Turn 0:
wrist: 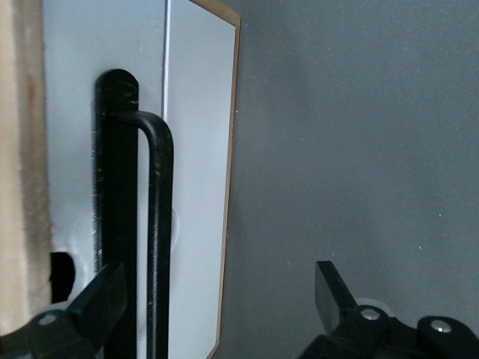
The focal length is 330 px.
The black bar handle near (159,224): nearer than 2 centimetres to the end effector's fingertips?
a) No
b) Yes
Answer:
a)
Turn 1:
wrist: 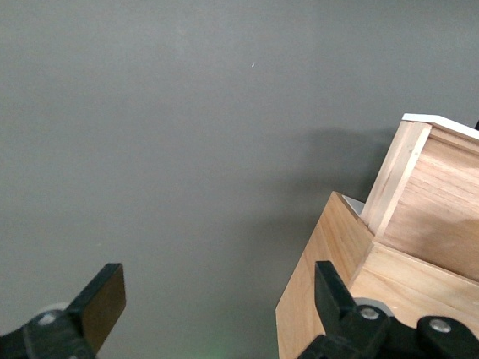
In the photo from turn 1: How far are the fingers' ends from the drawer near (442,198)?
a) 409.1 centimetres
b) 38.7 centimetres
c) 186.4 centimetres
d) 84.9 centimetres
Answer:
b)
